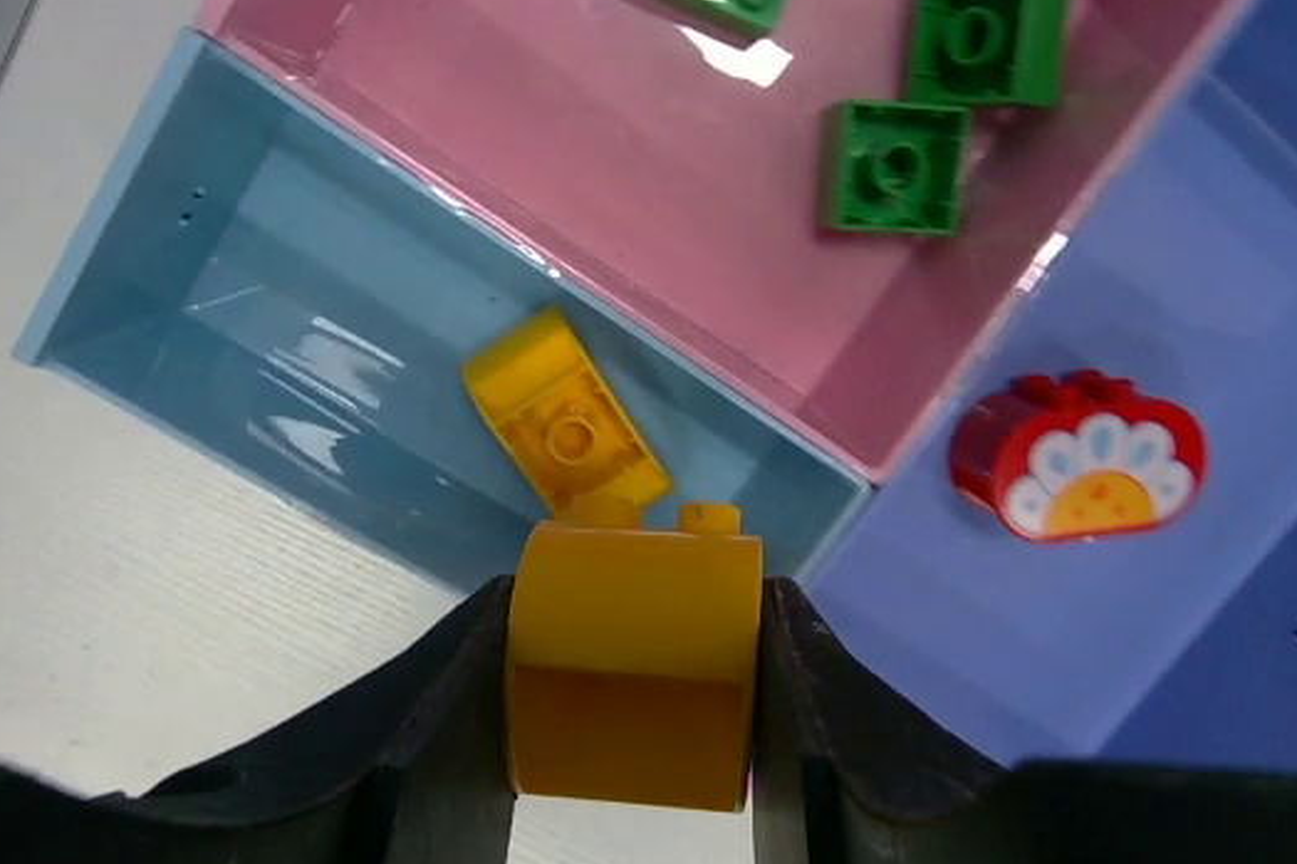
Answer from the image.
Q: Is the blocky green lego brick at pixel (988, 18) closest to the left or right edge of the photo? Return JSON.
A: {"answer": "right"}
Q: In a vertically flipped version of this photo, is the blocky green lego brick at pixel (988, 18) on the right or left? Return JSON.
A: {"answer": "right"}
